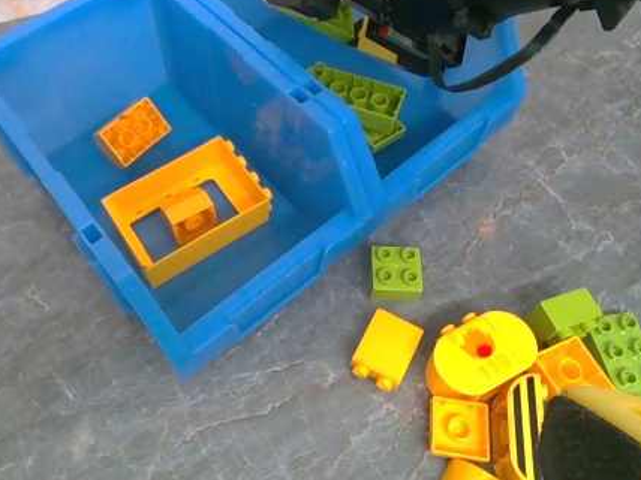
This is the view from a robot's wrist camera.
### Along the line the hand is pointing, how far ahead of the fingertips does the square green brick located at [571, 313] lie?
Around 0.219 metres

### does the tool need to go right to center on the blue bin located at [181, 32]
No

### Left or right of the claw is the square green brick located at [571, 313]?
Right

